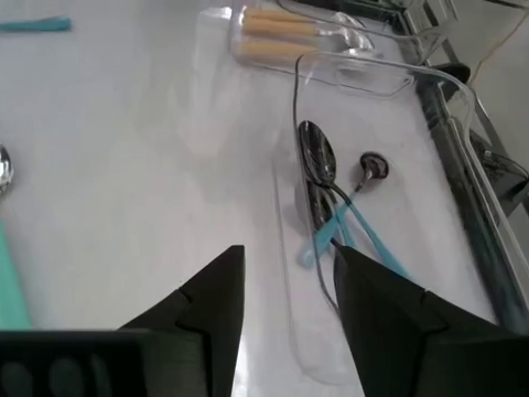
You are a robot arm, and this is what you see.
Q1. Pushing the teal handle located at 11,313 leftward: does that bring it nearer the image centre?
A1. no

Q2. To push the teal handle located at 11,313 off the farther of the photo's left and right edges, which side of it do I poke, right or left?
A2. left

